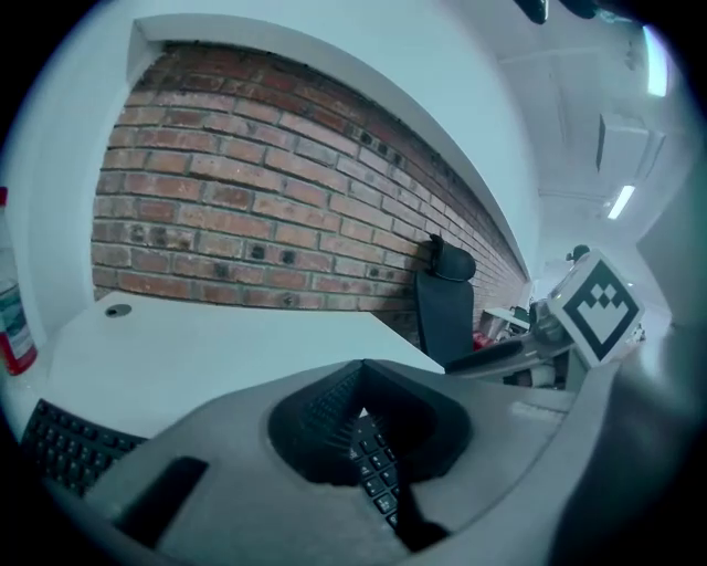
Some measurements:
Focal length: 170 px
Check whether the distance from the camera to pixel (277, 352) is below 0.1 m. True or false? false
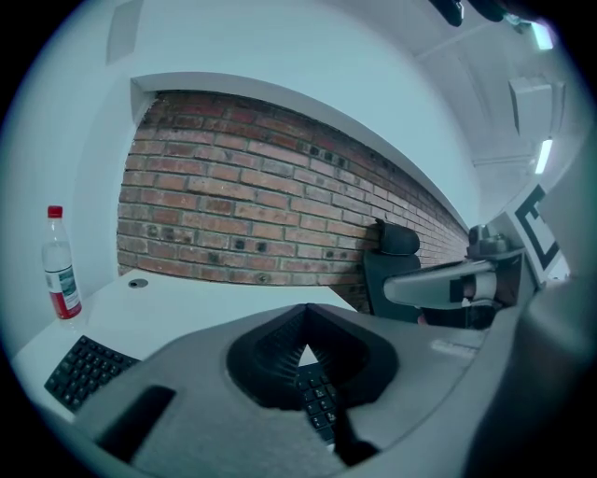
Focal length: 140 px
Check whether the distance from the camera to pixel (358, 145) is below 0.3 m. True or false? false
